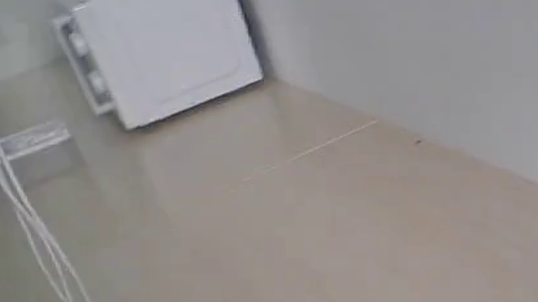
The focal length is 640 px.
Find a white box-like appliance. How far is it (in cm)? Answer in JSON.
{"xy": [164, 44], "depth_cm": 122.8}
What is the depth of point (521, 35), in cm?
66.1
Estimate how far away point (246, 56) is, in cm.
131.1
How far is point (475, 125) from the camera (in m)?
0.800
